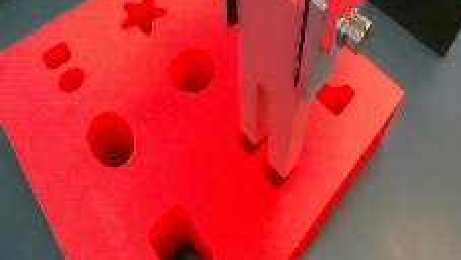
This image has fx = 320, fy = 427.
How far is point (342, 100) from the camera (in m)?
0.25
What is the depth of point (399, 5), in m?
0.35
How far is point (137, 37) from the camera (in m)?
0.25
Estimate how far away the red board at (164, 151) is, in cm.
21.8
